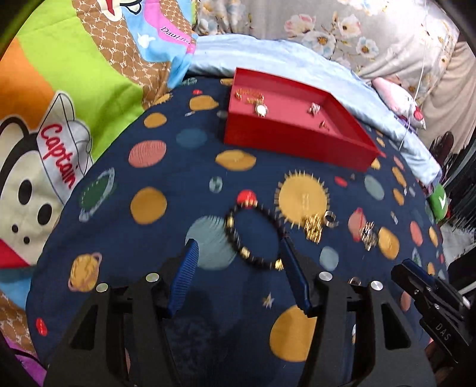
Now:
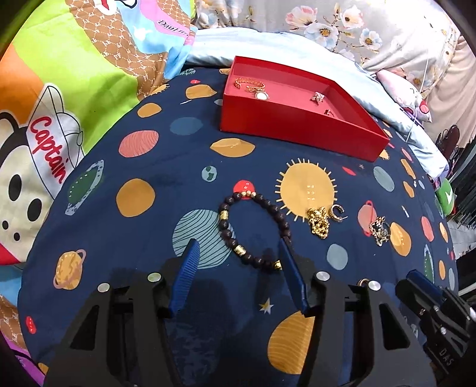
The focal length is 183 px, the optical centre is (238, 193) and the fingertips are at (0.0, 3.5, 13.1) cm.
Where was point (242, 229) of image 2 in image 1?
[246, 234]
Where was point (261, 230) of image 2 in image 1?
[263, 235]
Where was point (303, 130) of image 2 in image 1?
[300, 144]
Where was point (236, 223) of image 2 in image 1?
[240, 229]
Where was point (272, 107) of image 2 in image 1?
[272, 123]
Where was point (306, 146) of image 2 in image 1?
[303, 158]
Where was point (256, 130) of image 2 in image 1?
[258, 144]
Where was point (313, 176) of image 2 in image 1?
[308, 186]
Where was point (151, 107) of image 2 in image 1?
[157, 117]
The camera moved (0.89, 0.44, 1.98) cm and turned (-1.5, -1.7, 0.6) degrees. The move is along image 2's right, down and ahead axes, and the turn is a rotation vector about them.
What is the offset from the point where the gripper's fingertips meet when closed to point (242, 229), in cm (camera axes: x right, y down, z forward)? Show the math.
Match in image 1: (246, 234)
Lens distortion: small
Without the rotation = (246, 234) rotated by (1.5, 1.7, -0.6) degrees = (252, 229)
Parallax in x = 252 − 242 = 10 px
Pixels from centre = 252 − 238 = 14 px
Depth = (focal length × move right − pixels from centre × move ahead) / parallax = (183 × 0.89 − 14 × 1.98) / 10 = (162.87 − 27.72) / 10 = 135.15 / 10 = 13.5 cm
Right of the camera = (x − centre x) × depth / focal length = (242 − 238) × 13.5 / 183 = 0.3 cm
Down from the camera = (y − centre y) × depth / focal length = (229 − 193) × 13.5 / 183 = 2.7 cm
Offset = (right, down, depth) − fingertips = (0.3, 2.7, 13.5) − (0.0, 3.5, 13.1) = (0.3, -0.8, 0.4) cm
Between the fingers? maybe
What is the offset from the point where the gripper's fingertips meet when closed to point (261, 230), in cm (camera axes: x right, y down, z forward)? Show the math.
Match in image 1: (263, 235)
Lens distortion: small
Without the rotation = (263, 235) rotated by (1.5, 1.7, -0.6) degrees = (269, 230)
Parallax in x = 269 − 261 = 8 px, too small to triangulate
Estimated depth ≈ 14.4 cm
Right of the camera = (x − centre x) × depth / focal length = (261 − 238) × 14.4 / 183 = 1.8 cm
Down from the camera = (y − centre y) × depth / focal length = (230 − 193) × 14.4 / 183 = 2.9 cm
Offset = (right, down, depth) − fingertips = (1.8, 2.9, 14.4) − (0.0, 3.5, 13.1) = (1.8, -0.6, 1.3) cm
Between the fingers? maybe
